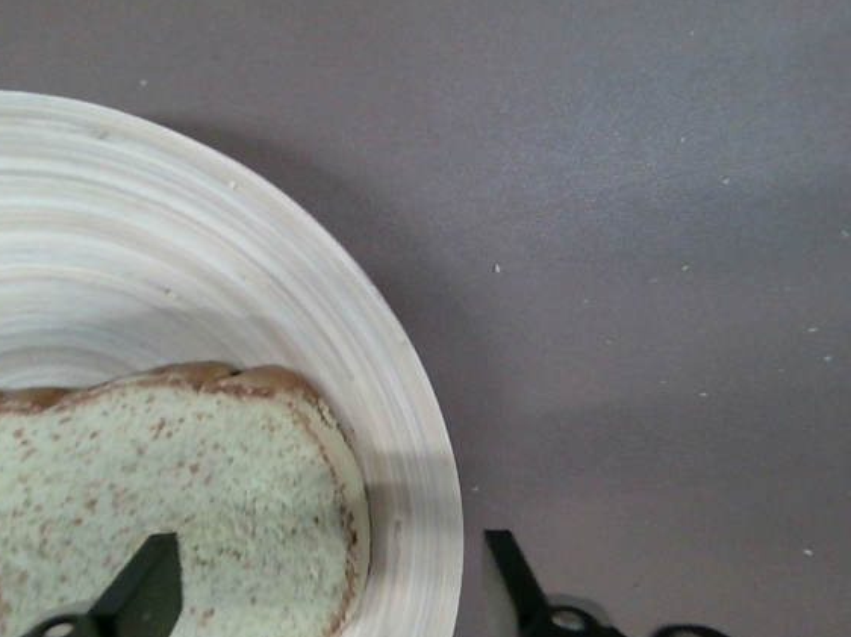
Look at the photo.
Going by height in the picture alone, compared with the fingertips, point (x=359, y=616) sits lower.
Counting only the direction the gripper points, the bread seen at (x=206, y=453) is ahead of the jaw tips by 3.3 cm.
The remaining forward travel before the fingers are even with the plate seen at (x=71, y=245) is 3.8 cm.
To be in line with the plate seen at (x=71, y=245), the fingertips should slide 8.7 cm left.
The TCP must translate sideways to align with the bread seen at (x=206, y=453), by 4.3 cm left.
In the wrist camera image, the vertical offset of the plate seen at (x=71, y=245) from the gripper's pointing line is 8.5 cm up.
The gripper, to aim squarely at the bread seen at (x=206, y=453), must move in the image up.
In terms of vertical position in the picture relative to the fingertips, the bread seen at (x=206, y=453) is further up.
